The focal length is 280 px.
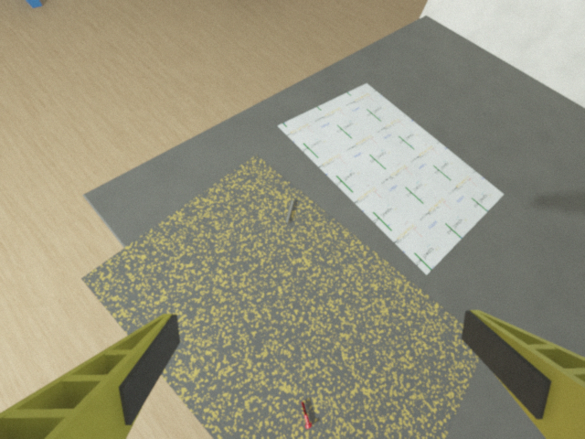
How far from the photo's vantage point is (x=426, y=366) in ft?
0.95

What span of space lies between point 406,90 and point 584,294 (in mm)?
412

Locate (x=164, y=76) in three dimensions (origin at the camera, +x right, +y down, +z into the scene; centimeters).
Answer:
(-77.3, -86.0, 166.5)

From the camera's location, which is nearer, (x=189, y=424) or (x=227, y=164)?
(x=227, y=164)

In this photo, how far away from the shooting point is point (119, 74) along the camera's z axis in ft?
5.31

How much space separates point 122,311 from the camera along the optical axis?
27.5 cm

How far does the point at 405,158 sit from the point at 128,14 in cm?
237.7

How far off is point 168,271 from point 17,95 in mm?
1863

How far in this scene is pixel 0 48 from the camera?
1586mm

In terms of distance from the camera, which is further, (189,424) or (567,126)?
(189,424)

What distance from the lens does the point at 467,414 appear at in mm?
275

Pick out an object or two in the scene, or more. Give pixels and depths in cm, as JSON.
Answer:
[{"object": "bolt", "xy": [308, 422], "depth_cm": 24.9}]

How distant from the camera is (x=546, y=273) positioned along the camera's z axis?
14.46 inches

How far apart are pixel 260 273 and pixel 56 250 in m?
1.20

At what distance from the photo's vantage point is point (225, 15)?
207.6 cm

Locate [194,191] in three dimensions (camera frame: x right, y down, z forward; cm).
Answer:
(-12.5, -3.5, 35.2)

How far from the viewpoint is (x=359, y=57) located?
551mm

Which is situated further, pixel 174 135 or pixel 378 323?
pixel 174 135
